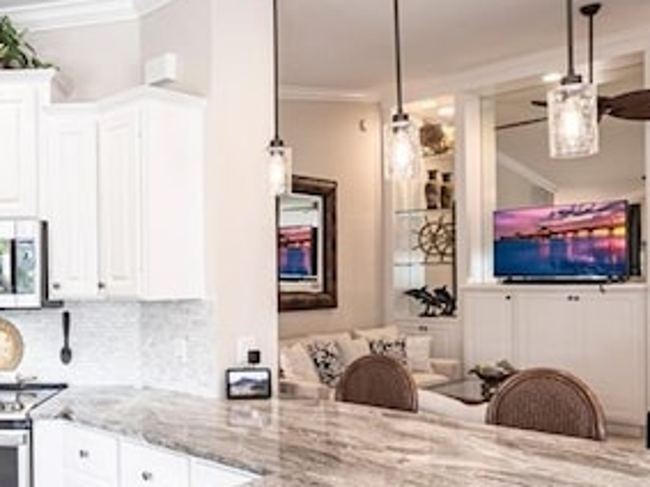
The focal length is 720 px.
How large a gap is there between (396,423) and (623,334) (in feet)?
11.9

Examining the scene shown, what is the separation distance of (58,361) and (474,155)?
14.0 feet

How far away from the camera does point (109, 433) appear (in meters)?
2.64

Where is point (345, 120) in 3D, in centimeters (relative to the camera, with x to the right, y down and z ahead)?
(15, -111, 675)

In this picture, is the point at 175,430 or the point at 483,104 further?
the point at 483,104

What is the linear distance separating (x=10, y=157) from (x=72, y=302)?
79cm

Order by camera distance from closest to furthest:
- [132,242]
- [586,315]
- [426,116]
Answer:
[132,242] → [586,315] → [426,116]

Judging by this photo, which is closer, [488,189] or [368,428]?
[368,428]

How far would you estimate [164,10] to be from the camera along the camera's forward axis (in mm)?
3427

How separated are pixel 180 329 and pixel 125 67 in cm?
136

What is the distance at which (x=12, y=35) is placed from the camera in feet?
10.9

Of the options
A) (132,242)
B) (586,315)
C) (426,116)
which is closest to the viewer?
(132,242)

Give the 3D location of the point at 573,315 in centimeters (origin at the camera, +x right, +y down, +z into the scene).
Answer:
(190, 58, 604)

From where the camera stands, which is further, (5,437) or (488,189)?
(488,189)

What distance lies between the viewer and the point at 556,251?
20.6 feet

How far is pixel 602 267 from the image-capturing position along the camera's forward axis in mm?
6073

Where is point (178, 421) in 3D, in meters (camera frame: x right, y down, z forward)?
(-0.56, 0.68, 2.65)

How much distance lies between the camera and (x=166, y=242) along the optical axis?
306 centimetres

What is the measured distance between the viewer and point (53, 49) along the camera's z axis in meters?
3.60

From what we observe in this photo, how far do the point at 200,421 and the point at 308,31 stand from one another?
2.79 meters

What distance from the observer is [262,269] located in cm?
335

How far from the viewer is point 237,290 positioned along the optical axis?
3.25 metres

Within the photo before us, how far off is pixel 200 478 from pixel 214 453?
5.4 inches
